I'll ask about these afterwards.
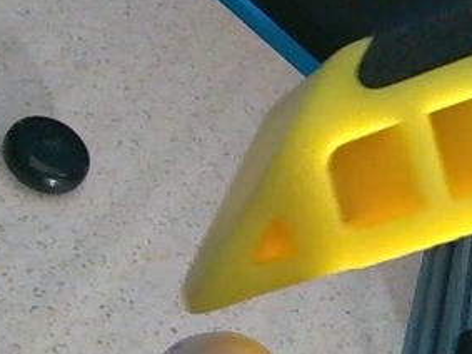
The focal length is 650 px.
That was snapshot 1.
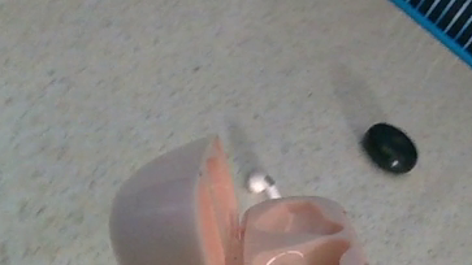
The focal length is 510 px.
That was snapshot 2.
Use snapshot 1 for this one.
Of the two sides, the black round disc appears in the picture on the left.
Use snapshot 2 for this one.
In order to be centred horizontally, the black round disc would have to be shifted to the left.
